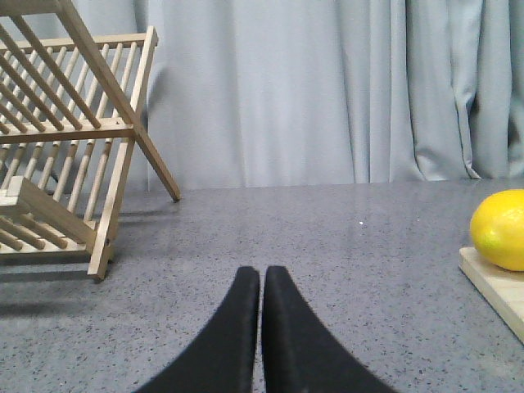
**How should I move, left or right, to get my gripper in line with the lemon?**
right

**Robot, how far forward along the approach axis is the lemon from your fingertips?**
about 190 millimetres

